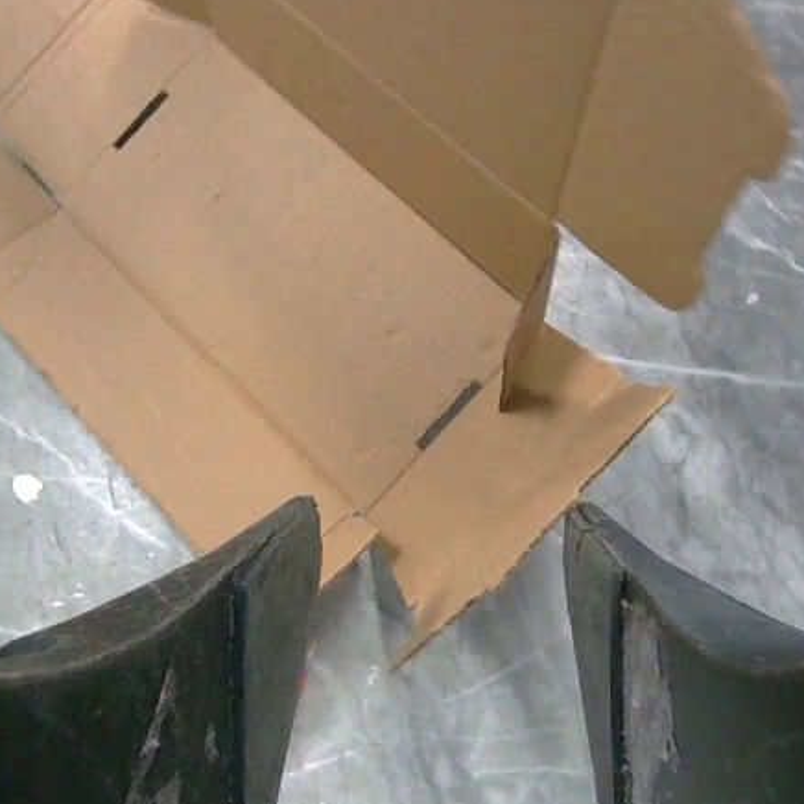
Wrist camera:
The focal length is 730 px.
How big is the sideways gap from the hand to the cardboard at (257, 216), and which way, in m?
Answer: left: 0.077 m
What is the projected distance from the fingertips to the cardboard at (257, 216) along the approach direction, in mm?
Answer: 151 mm
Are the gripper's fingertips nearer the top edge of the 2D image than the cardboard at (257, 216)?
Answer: no
